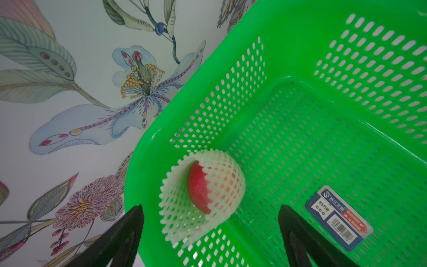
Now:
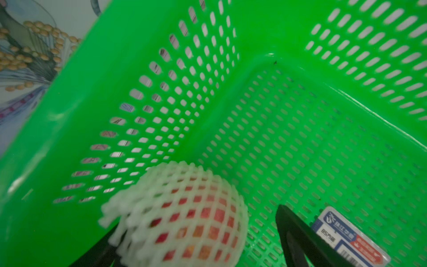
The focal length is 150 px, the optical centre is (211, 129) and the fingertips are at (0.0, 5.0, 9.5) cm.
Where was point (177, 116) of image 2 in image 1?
[220, 115]
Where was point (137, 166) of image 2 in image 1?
[195, 141]
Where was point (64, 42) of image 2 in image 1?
[157, 73]
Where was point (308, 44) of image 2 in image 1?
[315, 71]
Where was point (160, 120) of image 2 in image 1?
[212, 116]
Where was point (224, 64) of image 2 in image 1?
[256, 82]
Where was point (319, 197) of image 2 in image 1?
[318, 178]
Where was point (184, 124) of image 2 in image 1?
[223, 121]
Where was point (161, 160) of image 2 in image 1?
[206, 143]
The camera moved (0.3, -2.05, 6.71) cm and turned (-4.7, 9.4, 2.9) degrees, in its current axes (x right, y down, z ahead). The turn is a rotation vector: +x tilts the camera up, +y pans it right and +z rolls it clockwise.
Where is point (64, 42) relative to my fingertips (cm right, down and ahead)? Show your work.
In image 1: (157, 73)
Lens distortion: small
With the camera's turn undone = (157, 73) rotated by (4.7, -9.4, -2.9) degrees = (121, 57)
Disparity in x = 121 - 64 = 57 px
Pixels from centre = 121 - 211 = -90 px
Depth = (focal length · move right - pixels from centre · move ahead) / disparity = (150 · 0.3 - (-90) · 6.71) / 57 = (45 - (-603.9)) / 57 = 648.9 / 57 = 11.4 cm
Right of the camera ≈ -11.3 cm
Down from the camera ≈ -6.3 cm
Offset = (right, down, depth) - fingertips = (-11.3, -6.3, 11.4) - (0.0, 5.0, 9.5) = (-11.3, -11.3, 1.9) cm
Is that point where the fingertips would close? no
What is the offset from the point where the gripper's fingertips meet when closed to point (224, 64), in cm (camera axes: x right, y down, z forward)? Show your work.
In image 1: (256, 82)
Lens distortion: small
With the camera's turn undone = (256, 82) rotated by (4.7, -9.4, -2.9) degrees = (228, 68)
Disparity in x = 228 - 224 = 4 px, too small to triangulate
Depth by eye ≈ 11.9 cm
Right of the camera ≈ 1.1 cm
Down from the camera ≈ -4.9 cm
Offset = (right, down, depth) - fingertips = (1.1, -4.9, 11.9) - (0.0, 5.0, 9.5) = (1.1, -9.9, 2.4) cm
Is that point where the fingertips would close? no
